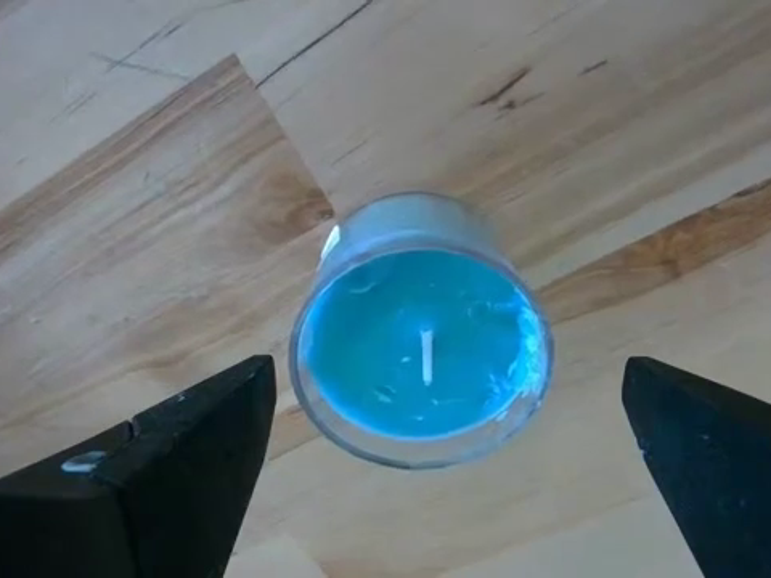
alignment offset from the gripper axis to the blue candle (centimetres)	left by 0.5; up by 0.8
